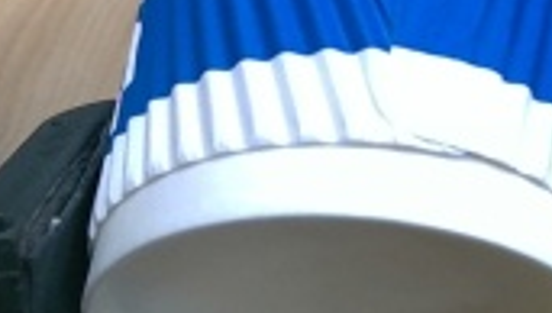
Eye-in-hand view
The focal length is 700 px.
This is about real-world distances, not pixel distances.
- d(the point at (466, 295), the point at (27, 27)): 30 centimeters
- distance from camera to the point at (466, 295): 7 centimeters
- camera-to-point at (243, 269) distance: 7 centimeters
- 3D distance between the point at (337, 30) and the point at (50, 85): 25 centimeters
